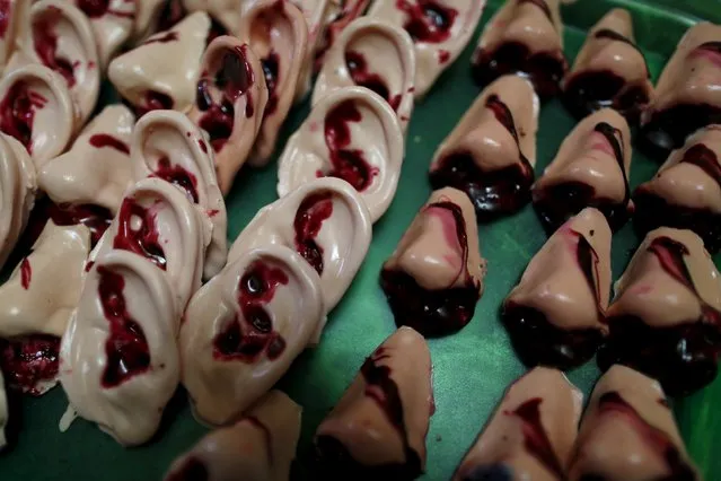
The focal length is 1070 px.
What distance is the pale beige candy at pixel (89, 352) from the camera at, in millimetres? 360 millimetres.
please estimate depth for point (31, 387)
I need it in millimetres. 374 millimetres.
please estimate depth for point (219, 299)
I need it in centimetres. 36.4 centimetres.
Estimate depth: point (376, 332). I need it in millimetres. 395 millimetres.
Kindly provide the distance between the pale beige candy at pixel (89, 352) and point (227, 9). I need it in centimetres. 15.1 centimetres.
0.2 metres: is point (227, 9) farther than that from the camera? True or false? True.
